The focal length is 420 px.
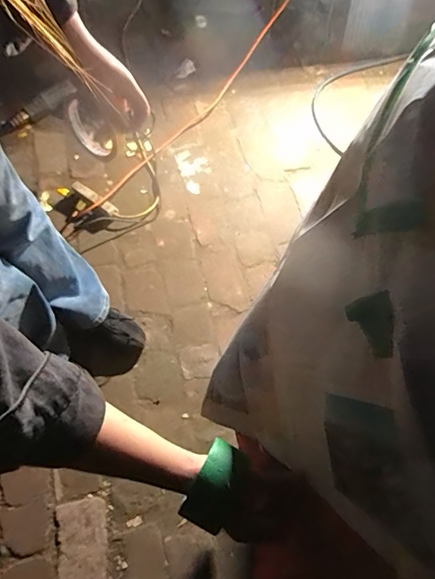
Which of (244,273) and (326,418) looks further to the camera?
(244,273)

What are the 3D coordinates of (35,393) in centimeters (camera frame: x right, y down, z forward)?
(-15.1, 8.6, 35.2)

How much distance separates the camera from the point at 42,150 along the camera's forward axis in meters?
1.43

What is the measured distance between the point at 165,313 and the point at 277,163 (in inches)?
25.77

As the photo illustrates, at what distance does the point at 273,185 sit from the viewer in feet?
4.58

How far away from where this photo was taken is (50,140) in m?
1.46

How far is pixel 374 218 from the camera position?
319 millimetres

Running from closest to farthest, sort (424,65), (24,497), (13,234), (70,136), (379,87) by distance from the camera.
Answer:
(424,65)
(13,234)
(24,497)
(70,136)
(379,87)

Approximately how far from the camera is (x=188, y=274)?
1.24 meters

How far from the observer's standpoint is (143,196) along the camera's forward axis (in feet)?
4.41

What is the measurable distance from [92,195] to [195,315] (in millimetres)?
535

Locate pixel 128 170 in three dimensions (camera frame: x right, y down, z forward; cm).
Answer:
(-29.0, -38.7, 138.2)

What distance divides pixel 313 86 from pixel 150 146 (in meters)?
0.69

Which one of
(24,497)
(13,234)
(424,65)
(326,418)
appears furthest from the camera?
(24,497)

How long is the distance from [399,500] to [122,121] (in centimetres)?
49.3

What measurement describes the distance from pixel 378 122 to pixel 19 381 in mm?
369

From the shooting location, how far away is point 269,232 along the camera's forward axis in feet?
4.27

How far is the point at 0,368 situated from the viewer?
33.5cm

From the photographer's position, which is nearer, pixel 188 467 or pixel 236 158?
pixel 188 467

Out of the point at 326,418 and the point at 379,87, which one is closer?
the point at 326,418

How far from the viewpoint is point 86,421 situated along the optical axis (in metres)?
0.38

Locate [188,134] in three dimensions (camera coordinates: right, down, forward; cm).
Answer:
(-10.4, -55.0, 150.3)

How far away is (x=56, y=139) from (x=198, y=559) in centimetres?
132.7
